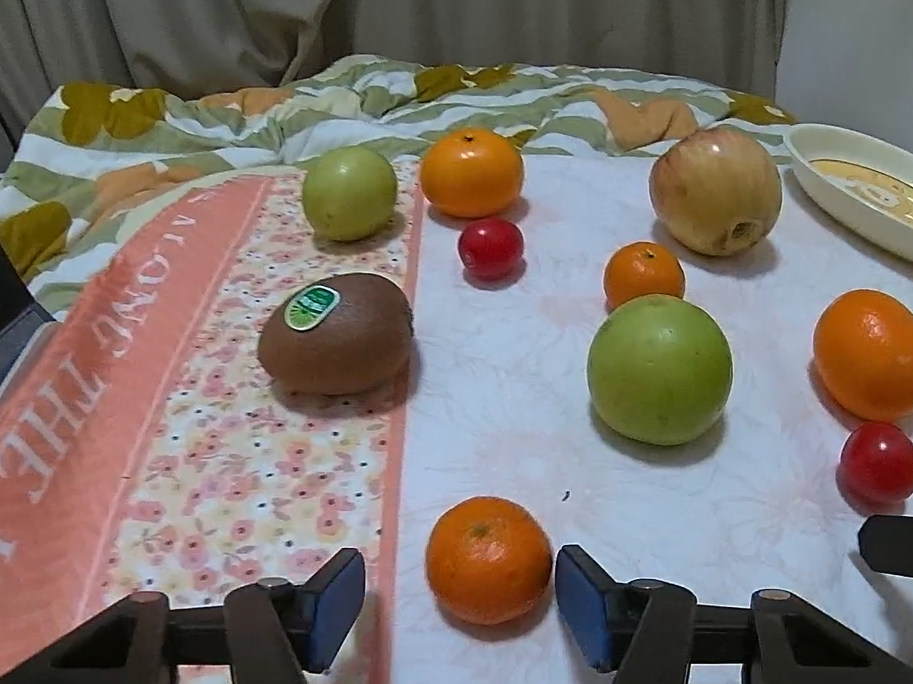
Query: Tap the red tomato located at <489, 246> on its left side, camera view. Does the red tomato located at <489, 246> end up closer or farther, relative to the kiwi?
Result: farther
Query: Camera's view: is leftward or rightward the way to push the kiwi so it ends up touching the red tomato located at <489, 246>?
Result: rightward
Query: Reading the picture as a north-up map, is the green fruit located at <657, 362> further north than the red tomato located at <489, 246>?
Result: no
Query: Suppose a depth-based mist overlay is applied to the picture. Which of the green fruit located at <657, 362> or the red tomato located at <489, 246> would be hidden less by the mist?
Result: the green fruit
